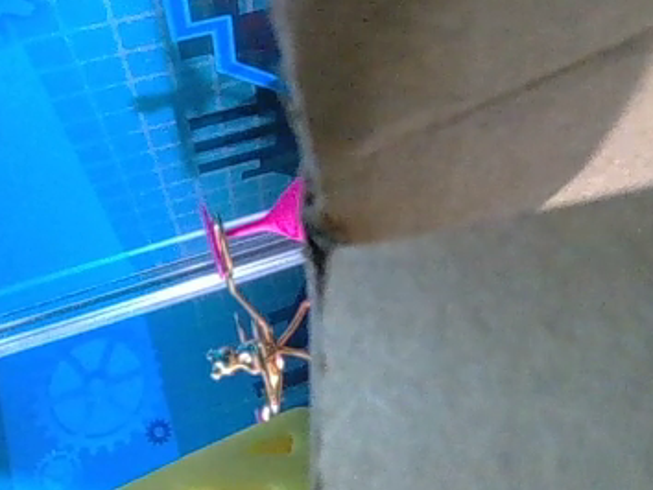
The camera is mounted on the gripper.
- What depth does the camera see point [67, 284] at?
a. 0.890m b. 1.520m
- a
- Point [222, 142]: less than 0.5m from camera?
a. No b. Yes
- a
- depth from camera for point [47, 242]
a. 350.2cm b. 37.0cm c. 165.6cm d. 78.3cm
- d
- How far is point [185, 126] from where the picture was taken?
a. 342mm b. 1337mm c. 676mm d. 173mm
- c
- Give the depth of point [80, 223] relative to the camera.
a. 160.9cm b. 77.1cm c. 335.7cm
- b
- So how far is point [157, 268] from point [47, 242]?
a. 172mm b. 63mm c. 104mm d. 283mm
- a
